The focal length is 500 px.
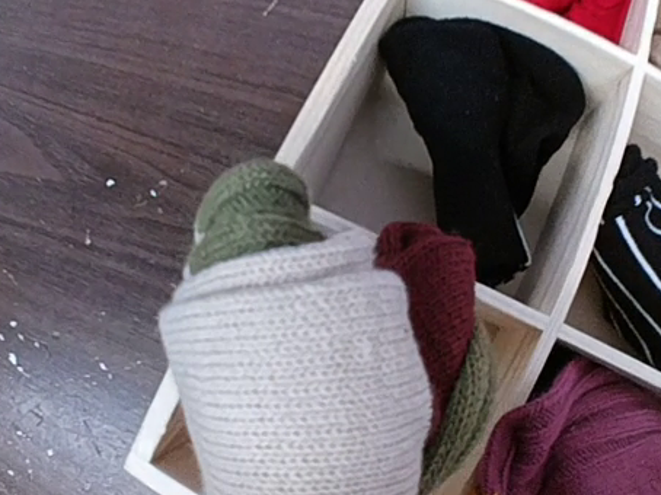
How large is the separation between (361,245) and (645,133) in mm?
147

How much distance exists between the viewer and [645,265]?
12.7 cm

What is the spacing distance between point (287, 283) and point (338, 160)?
0.407 feet

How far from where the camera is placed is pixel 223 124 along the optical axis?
19.0cm

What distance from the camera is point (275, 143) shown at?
0.19 m

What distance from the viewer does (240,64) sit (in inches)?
7.60

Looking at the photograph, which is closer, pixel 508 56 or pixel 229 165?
pixel 508 56

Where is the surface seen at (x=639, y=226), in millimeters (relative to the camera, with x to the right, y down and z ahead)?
(91, -6, 126)

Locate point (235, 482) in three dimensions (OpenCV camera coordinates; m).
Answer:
(-0.013, 0.033, 0.063)

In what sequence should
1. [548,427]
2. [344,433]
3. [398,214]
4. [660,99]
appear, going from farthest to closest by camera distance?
[398,214] → [660,99] → [548,427] → [344,433]

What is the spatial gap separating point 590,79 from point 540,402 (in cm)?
10.6

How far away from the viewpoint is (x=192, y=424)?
0.07 metres

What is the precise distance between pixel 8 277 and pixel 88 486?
0.10 m

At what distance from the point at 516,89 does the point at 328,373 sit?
0.12 metres

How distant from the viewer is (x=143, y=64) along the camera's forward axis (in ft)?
0.65

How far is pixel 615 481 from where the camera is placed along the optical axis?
0.344 feet

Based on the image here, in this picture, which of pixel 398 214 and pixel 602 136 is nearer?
pixel 602 136

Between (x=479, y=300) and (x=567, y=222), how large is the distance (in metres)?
0.05

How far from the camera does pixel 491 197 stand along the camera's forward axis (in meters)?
0.14

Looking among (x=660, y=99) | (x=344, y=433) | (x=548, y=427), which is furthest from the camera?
(x=660, y=99)

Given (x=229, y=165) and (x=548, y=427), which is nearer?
(x=548, y=427)

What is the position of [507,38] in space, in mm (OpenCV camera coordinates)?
(58, -68, 145)

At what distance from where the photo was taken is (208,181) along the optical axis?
0.19 m
